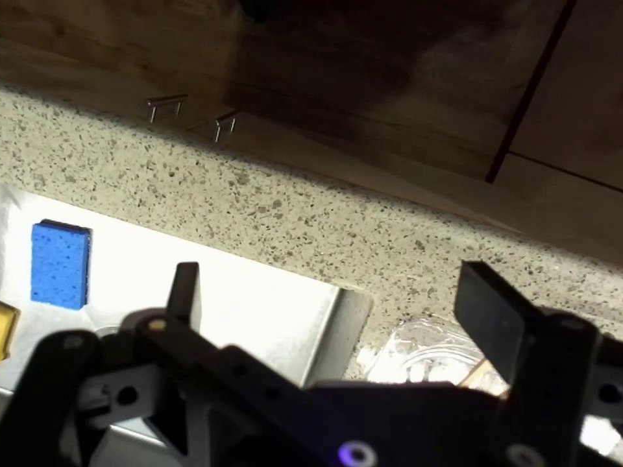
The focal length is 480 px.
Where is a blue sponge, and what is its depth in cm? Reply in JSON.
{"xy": [60, 239], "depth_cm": 62.7}
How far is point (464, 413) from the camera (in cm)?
8.9
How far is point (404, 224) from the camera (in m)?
0.414
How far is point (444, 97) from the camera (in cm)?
113.7
